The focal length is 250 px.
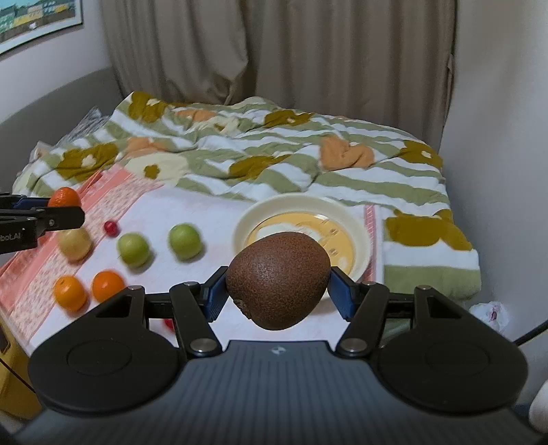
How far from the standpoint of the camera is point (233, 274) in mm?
121

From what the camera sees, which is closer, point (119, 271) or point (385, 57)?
point (119, 271)

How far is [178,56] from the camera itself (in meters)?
1.239

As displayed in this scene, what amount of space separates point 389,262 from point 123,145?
1142 mm

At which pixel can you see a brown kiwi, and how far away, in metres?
(278,279), 0.114 metres

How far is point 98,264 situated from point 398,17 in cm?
150.4

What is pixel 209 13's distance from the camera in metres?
1.036

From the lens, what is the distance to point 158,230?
0.416 metres

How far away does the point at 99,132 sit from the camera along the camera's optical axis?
3.432 ft

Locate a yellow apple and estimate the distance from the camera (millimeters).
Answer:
[74,244], 334 millimeters

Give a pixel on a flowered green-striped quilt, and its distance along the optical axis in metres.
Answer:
[274,154], 0.947 metres

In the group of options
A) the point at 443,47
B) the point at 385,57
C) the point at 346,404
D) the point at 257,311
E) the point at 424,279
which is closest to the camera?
the point at 346,404

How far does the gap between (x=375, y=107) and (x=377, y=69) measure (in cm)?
23.1

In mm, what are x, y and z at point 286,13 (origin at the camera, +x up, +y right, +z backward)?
(1043, 49, -1063)

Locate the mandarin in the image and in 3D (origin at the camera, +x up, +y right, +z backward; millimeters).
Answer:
(63, 197), at (11, -173, -154)

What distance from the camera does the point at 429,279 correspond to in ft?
1.482

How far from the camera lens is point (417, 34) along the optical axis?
92.1cm

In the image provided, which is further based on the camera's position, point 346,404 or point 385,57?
point 385,57

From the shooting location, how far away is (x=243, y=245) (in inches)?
14.71

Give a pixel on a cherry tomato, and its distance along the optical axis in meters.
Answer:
(110, 228), 0.395 meters

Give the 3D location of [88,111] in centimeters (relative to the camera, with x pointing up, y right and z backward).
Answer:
(63.9, -120.9, -121.9)

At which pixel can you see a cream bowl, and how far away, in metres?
[360,236], 0.367 metres

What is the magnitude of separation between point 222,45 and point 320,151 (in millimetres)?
854
